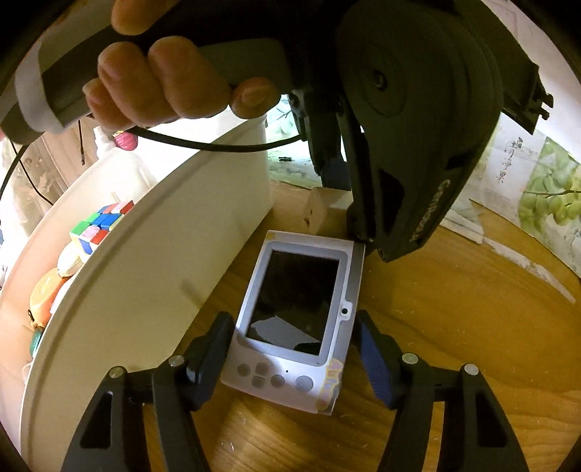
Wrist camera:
In camera coordinates, the spot at pixel <328, 312> has a depth of 101 mm.
Of the two, the white handheld console at <294, 320> and the spot at pixel <445, 171>, the farther is the white handheld console at <294, 320>.
In this photo, of the spot at pixel <140, 302> and the spot at pixel <393, 325>, the more distant one is the spot at pixel <393, 325>.
Looking through the camera, the spot at pixel <267, 440> is about 87 mm away.
